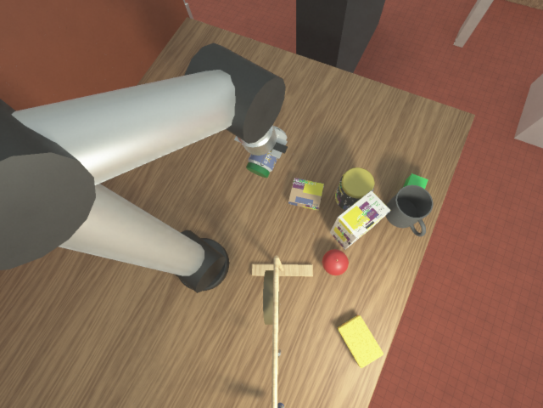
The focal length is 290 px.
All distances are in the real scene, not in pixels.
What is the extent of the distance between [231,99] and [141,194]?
1.981 feet

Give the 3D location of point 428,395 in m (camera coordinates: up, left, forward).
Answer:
(-0.884, -0.723, 1.354)

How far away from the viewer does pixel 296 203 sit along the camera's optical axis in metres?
0.803

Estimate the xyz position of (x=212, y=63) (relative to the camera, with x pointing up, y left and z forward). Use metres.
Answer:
(0.191, 0.080, 0.398)

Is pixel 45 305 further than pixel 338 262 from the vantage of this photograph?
Yes

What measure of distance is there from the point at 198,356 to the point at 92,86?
0.806 m

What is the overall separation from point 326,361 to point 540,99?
73.95 inches

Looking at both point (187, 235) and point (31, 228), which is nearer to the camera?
point (31, 228)

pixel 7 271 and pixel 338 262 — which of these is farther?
pixel 7 271

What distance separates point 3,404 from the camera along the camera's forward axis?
2.379ft

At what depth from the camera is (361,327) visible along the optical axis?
68.5 centimetres

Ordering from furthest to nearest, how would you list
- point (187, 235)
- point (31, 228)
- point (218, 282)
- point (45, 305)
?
point (45, 305) → point (218, 282) → point (187, 235) → point (31, 228)

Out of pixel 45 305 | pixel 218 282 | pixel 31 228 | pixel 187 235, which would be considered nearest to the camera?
pixel 31 228

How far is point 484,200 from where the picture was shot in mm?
1610

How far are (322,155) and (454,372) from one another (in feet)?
4.184

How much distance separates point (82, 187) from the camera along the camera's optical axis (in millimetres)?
242

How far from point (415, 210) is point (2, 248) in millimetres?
818

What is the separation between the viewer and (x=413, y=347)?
1419 mm

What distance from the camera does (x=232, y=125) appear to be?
1.340 ft

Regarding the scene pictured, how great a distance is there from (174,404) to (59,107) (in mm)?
715

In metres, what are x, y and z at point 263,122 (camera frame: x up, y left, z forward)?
(0.122, 0.012, 0.442)

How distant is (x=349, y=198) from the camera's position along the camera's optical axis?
716 mm

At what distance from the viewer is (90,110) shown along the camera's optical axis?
0.258 metres
